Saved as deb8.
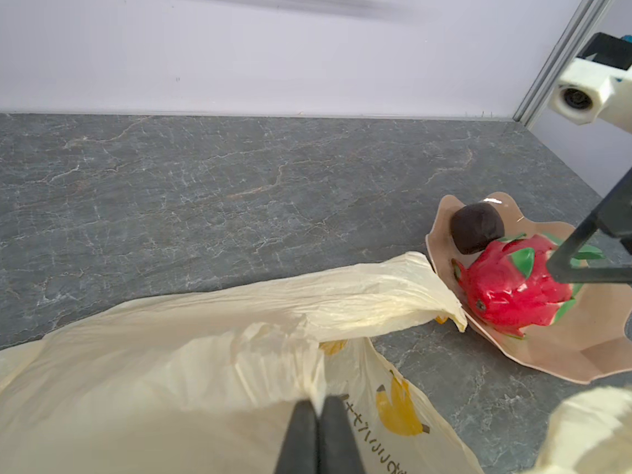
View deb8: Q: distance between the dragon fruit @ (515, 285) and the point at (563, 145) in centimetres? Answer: 57.7 cm.
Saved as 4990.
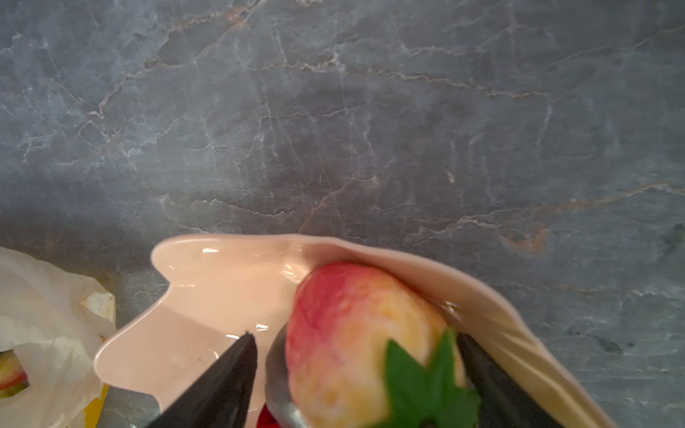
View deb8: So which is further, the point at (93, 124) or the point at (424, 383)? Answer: The point at (93, 124).
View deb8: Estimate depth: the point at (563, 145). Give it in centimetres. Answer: 80.3 cm.
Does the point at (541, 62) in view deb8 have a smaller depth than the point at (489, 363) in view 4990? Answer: No.
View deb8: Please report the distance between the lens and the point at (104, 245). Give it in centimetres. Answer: 42.5 cm.
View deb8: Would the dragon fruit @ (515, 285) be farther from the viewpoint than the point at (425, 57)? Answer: No.
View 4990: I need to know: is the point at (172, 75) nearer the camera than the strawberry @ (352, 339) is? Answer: No.
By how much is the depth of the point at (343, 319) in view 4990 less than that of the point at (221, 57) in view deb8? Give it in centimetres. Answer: 51.4 cm.
